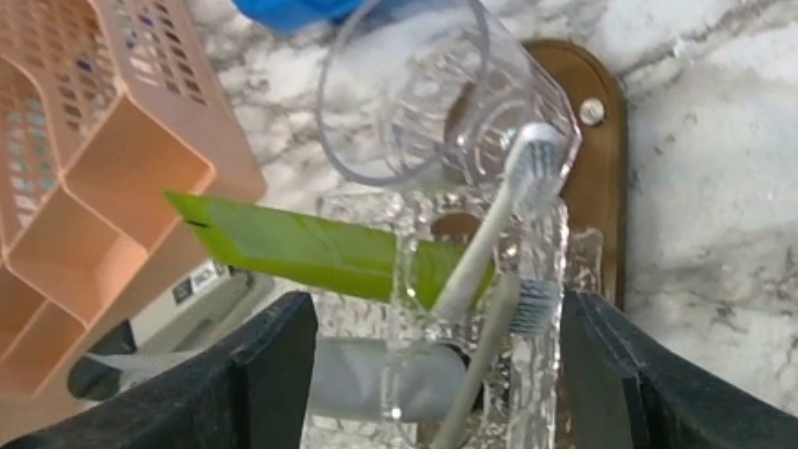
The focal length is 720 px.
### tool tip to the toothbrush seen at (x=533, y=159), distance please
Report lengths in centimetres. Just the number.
5.2

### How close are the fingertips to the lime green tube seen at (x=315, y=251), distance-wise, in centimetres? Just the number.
9.7

